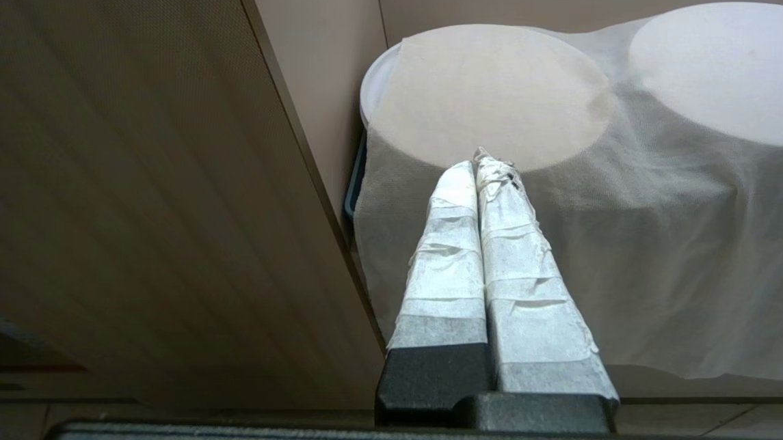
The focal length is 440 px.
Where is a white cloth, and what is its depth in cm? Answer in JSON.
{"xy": [684, 236], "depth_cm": 37.1}
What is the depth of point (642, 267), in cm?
39.4
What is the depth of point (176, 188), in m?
0.328
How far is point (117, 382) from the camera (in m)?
0.625
